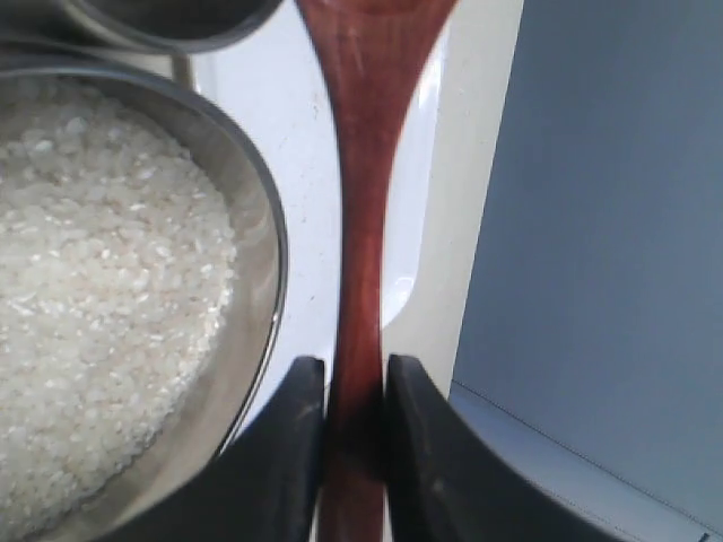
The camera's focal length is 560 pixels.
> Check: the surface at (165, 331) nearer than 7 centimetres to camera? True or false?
false
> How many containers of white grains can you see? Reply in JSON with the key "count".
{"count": 1}
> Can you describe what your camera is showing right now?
I'm looking down at a reddish-brown utensil that runs through the middle of the view, with my dark gripper fingers on either side of it near the bottom. On the left is a metal container of white, rice-like grains, with part of another dark metallic item above it. A plain grey-blue surface fills much of the right side.
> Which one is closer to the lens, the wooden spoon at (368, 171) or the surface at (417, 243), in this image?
the wooden spoon at (368, 171)
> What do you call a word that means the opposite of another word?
A word with the opposite meaning is called an antonym.
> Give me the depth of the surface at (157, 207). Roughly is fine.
15 centimetres
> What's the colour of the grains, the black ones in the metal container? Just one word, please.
White
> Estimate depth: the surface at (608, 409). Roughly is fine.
89 centimetres
